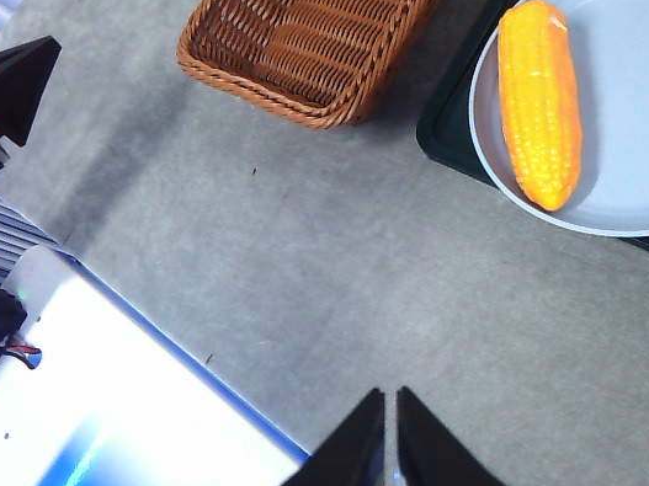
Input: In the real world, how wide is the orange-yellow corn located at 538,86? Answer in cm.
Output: 4.4 cm
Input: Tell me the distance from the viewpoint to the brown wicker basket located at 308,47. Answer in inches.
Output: 18.3 in
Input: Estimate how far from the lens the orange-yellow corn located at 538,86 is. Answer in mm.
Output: 330 mm
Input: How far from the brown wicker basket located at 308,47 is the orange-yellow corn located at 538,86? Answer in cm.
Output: 21.9 cm
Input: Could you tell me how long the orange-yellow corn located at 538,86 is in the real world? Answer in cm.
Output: 13.2 cm
